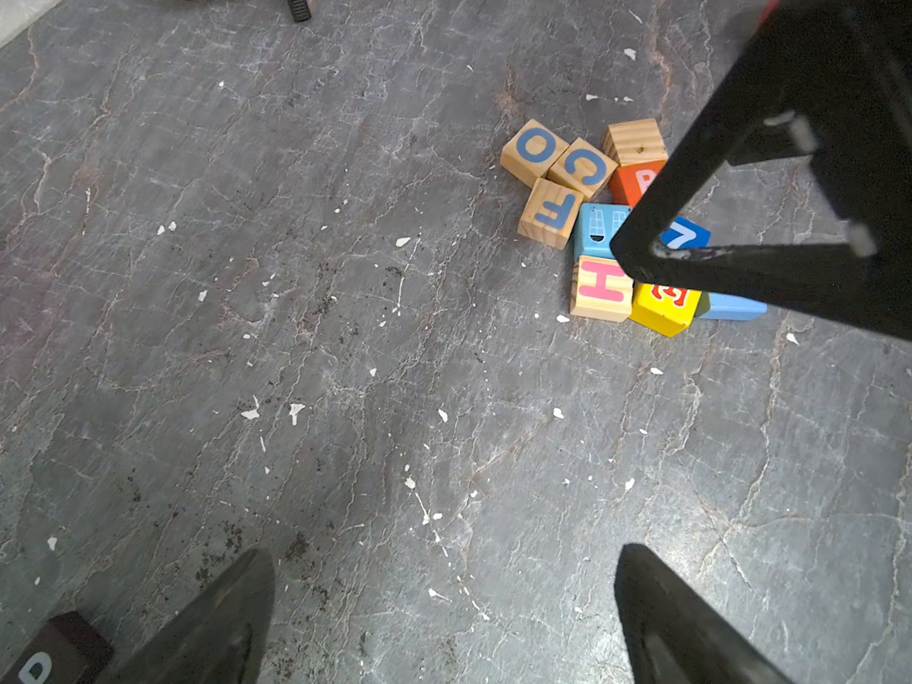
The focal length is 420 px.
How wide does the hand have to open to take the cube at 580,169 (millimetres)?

about 31 mm

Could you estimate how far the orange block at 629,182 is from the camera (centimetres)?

about 24.7 cm

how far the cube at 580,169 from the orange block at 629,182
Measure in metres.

about 0.030 m

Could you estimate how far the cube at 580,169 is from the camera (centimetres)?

about 25.1 cm

